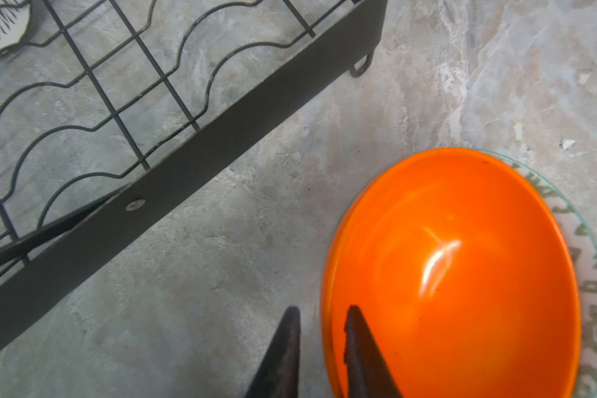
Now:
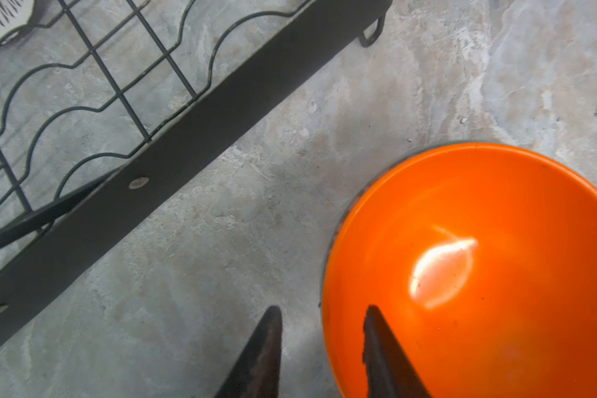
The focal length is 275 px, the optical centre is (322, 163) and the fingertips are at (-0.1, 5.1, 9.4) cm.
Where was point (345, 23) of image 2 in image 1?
[338, 59]
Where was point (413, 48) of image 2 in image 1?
[399, 80]
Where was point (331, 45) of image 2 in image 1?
[324, 78]
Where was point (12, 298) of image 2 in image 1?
out of view
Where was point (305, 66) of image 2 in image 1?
[300, 95]
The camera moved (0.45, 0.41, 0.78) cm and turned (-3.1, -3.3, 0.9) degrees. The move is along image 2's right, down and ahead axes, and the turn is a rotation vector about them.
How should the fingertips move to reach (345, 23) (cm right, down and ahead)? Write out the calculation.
In image 1: (338, 59)
Lens distortion: small, but non-square pixels can throw off triangulation
Depth ≈ 13.2 cm
Right of the camera ≈ 1.1 cm
Down from the camera ≈ -6.3 cm
Offset = (right, down, depth) - fingertips = (1.1, -6.3, 13.2) - (-0.1, 5.1, 9.4) = (1.2, -11.4, 3.8) cm
Would closing now pinch that exact spot? no
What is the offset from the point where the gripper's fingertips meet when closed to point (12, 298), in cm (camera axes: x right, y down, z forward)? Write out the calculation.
In image 1: out of view, so can't triangulate
Depth ≈ 13.5 cm
Right of the camera ≈ -15.3 cm
Down from the camera ≈ 6.2 cm
Offset = (right, down, depth) - fingertips = (-15.3, 6.2, 13.5) - (-0.1, 5.1, 9.4) = (-15.2, 1.1, 4.1) cm
Would closing now pinch that exact spot? no
